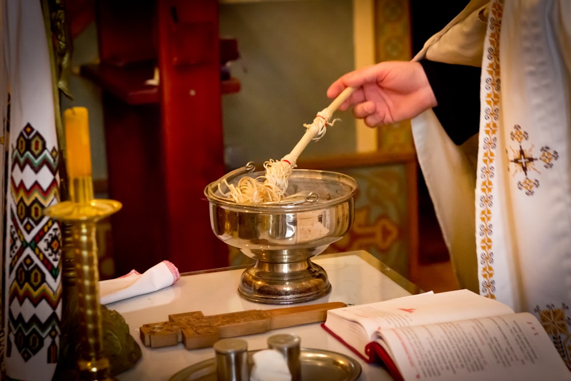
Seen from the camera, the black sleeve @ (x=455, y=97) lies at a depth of 2.0 m.
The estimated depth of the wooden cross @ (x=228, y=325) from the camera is 1.6 m.
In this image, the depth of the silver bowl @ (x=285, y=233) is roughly 1.7 m.
